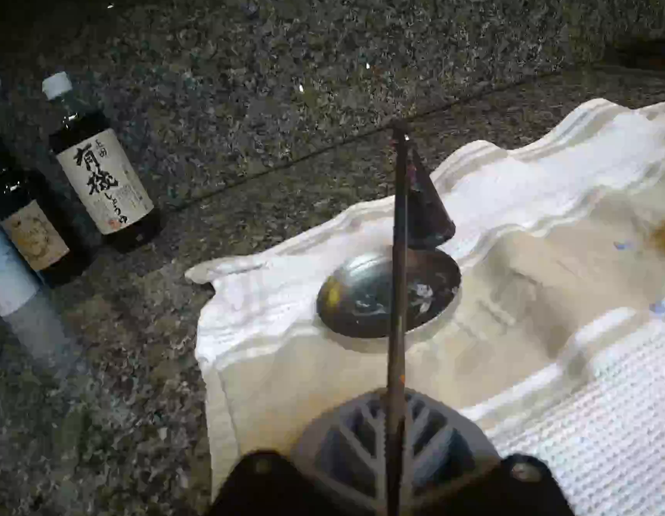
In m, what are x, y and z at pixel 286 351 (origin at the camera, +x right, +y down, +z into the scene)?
(-0.026, 0.050, 0.203)

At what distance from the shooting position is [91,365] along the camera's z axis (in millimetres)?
267

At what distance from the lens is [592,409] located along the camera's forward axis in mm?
113

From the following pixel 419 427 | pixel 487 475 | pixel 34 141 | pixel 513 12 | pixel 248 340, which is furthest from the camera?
pixel 513 12

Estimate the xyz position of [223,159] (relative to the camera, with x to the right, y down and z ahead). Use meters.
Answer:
(-0.147, -0.131, 0.521)

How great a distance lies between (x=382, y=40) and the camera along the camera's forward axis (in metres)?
0.51

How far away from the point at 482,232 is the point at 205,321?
179 millimetres

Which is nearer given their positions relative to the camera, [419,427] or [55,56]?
[419,427]

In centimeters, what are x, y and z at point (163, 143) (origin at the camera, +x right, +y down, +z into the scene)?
(-21.7, -14.6, 49.3)

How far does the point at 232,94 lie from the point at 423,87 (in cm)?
27.3

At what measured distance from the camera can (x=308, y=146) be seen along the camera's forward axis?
0.55 metres

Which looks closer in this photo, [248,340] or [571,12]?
[248,340]

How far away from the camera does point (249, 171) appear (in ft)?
1.76

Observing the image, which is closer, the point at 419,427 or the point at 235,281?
the point at 419,427

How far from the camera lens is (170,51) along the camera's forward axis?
1.484 ft

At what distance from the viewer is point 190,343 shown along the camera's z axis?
0.25m

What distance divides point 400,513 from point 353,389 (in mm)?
103

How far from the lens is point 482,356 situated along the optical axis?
156 mm

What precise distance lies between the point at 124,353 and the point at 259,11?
1.381 ft

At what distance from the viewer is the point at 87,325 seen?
0.33 m

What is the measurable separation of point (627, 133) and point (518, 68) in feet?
1.17

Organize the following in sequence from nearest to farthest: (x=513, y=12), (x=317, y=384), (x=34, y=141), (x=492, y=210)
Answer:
(x=317, y=384) → (x=492, y=210) → (x=34, y=141) → (x=513, y=12)

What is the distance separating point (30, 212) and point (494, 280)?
47.5 centimetres
